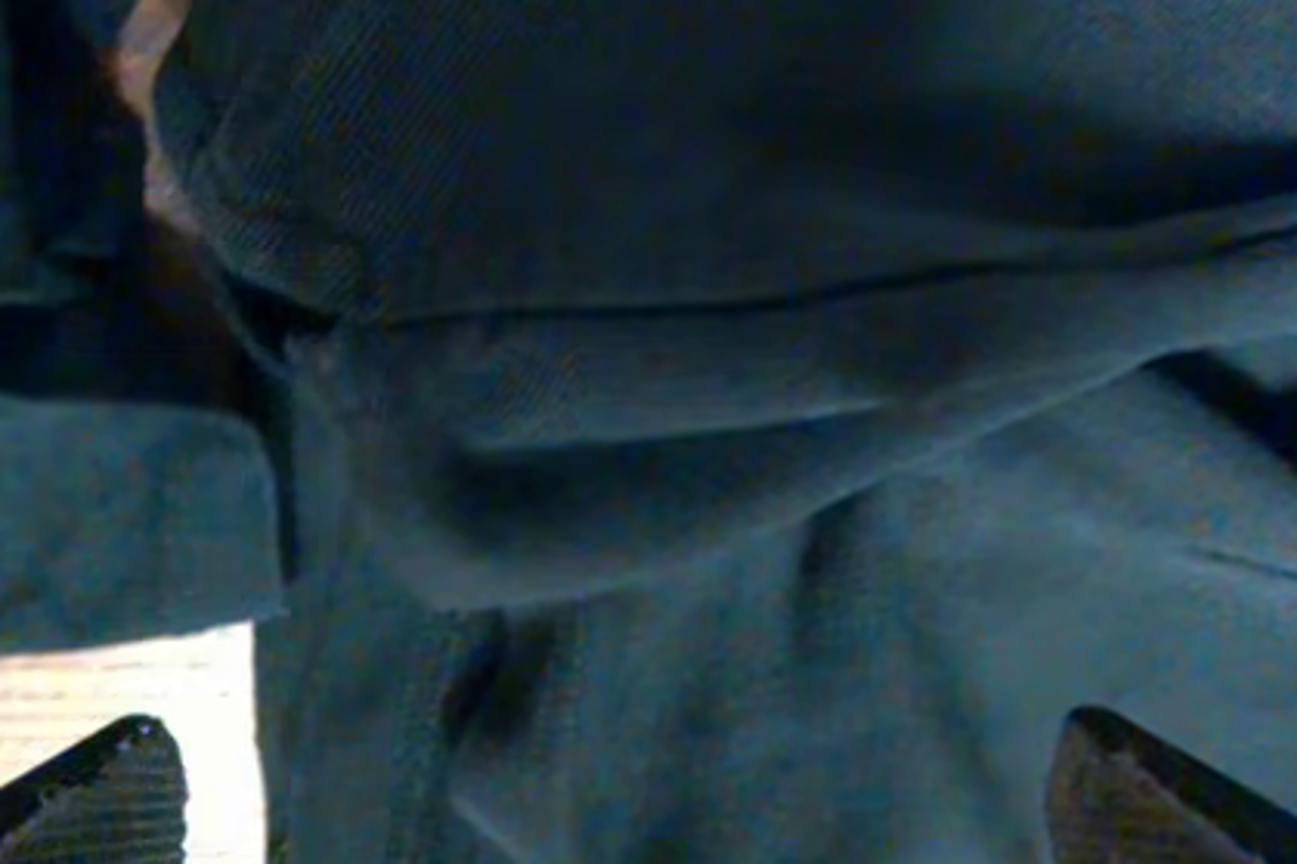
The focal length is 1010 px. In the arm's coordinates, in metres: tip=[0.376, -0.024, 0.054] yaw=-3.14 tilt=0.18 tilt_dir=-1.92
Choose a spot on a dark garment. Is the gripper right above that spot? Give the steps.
Dark garment: pixel (902, 230)
Where the gripper would land: (571, 592)
Error right in the picture: about 0.037 m
Error up in the picture: about 0.047 m
Picture right, in the arm's axes = (cos(yaw), sin(yaw)) = (cos(-3.14), sin(-3.14)) = (-1.000, -0.002)
Picture up, in the arm's axes = (-sin(yaw), cos(yaw)) = (0.002, -1.000)
Move = error right * picture right + error up * picture up = 0.037 * (-1.000, -0.002) + 0.047 * (0.002, -1.000) = (-0.037, -0.047) m
New position = tip + move = (0.376, -0.024) + (-0.037, -0.047) = (0.339, -0.071) m
Length of the move = sqrt((-0.037)^2 + (-0.047)^2) = 0.060 m
Lined up (within 0.02 m)? 0.060 >= 0.02, so no
